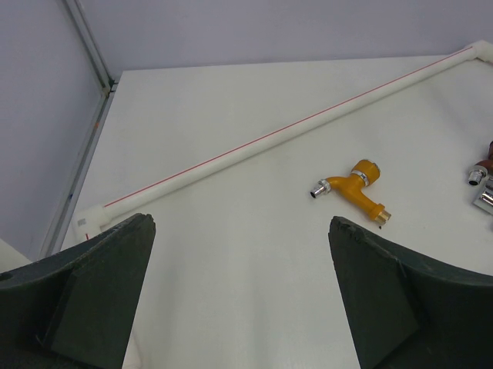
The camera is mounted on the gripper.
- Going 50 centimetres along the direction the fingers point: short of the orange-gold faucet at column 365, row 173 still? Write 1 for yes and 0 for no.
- 0
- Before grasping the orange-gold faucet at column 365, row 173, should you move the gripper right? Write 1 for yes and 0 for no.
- 1
